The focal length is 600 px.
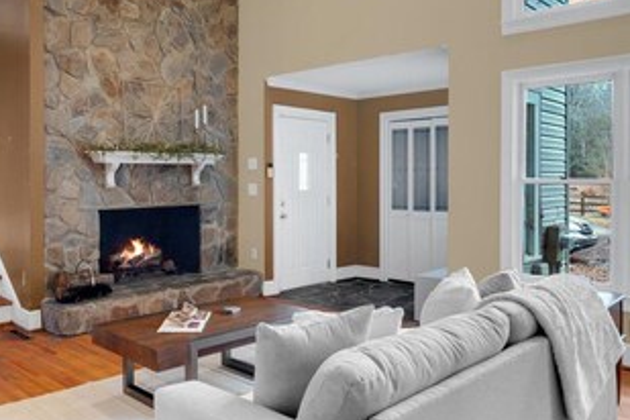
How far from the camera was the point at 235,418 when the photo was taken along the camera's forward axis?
175cm

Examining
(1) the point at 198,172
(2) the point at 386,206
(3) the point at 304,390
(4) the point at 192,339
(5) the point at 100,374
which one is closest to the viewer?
(3) the point at 304,390

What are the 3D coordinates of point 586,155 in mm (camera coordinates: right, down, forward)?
(1915, -397, 4520)

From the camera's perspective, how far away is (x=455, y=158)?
16.3 ft

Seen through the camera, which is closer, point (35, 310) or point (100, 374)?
point (100, 374)

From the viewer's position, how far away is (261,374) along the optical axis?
186 centimetres

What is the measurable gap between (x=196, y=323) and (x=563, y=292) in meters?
1.92

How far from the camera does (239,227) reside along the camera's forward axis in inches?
260

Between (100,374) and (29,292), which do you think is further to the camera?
(29,292)

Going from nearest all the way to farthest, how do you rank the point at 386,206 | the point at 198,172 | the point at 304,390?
1. the point at 304,390
2. the point at 198,172
3. the point at 386,206

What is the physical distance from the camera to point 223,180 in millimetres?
6452

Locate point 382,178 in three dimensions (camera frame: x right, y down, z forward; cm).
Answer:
(78, -39, 739)

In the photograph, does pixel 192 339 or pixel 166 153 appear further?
pixel 166 153

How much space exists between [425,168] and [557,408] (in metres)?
4.72

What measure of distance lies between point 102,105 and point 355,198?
3.44m

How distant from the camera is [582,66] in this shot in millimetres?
4375

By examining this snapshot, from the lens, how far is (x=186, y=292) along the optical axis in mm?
5502

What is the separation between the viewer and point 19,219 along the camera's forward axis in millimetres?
5035

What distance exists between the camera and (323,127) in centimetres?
711

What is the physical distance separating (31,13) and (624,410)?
200 inches

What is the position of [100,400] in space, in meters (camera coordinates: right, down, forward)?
(-1.25, 1.10, 3.45)

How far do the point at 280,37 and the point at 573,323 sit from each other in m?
4.45

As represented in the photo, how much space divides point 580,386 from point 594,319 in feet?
1.29
